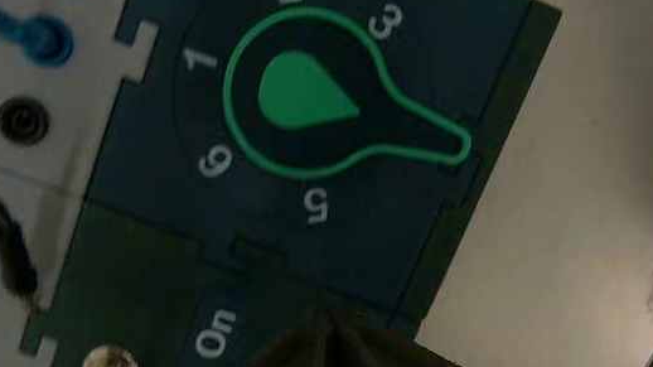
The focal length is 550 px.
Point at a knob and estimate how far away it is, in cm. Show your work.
Location: (304, 93)
Edges: (277, 174), (385, 67)
Apparent size = √((385 − 277)² + (174 − 67)²) = 152 px
Real size ≈ 3.8 cm
Depth = focal length × real size ÷ apparent size = 550 × 3.8 ÷ 152 = 13.8 cm
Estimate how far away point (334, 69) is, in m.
0.137
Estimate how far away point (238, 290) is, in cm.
16.8
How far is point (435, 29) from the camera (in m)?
0.153
